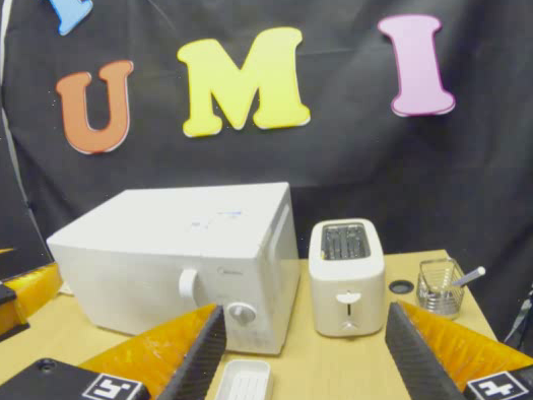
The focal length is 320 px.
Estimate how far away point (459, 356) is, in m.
0.086
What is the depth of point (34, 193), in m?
0.983
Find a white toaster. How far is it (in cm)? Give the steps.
Position in the image: (345, 255)
Opposite edges: (310, 280), (384, 274)
Apparent size = sqrt((384 - 310)^2 + (280 - 274)^2) = 74 px
Actual size: about 11.6 cm
Distance from the camera = focal length * actual size / apparent size = 320 * 11.6 / 74 = 50.2 cm
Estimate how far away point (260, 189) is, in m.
0.660
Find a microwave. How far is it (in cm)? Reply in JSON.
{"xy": [174, 250], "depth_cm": 42.1}
